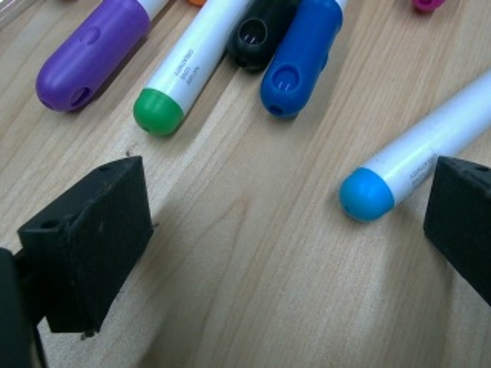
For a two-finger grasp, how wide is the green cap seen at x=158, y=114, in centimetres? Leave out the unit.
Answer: 1.5
